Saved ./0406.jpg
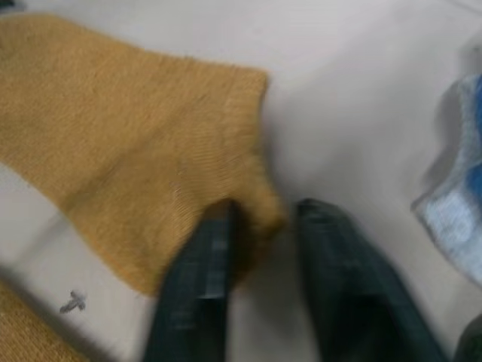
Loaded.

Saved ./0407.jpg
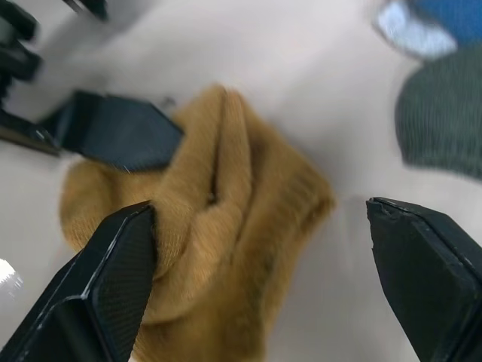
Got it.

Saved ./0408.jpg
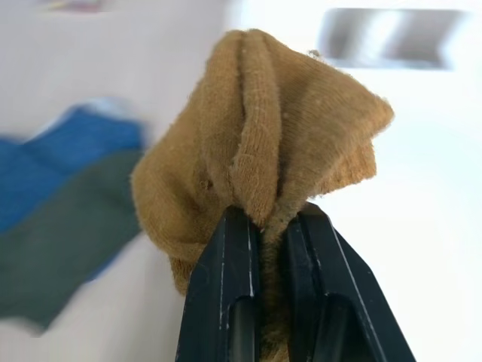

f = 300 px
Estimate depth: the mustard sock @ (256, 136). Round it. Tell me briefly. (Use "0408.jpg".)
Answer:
Looks like 7 centimeters.
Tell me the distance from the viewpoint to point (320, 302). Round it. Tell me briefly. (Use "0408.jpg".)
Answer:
Around 6 centimeters.
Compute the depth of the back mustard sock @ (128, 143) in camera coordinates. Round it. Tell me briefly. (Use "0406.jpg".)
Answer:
Depth: 11 centimeters.
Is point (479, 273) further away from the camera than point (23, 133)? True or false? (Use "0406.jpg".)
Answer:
false
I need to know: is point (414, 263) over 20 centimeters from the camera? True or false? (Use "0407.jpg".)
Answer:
false
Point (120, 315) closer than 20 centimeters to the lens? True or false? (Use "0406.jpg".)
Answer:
true
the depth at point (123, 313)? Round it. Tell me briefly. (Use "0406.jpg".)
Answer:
Roughly 9 centimeters.
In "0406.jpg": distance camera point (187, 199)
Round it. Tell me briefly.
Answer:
I'd estimate 10 centimeters.
